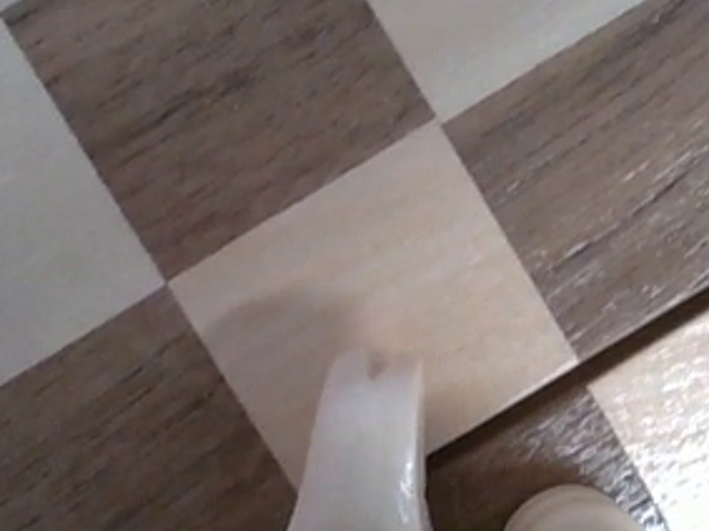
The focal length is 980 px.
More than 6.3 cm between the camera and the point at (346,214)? Yes
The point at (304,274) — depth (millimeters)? Its depth is about 95 mm.
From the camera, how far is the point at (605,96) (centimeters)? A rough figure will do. Depth: 10 cm.
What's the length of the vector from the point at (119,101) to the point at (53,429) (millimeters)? Around 32 mm, point to point.
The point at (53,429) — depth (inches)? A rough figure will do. It's roughly 4 in from the lens.
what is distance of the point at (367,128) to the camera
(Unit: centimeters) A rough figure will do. It's roughly 10 cm from the lens.
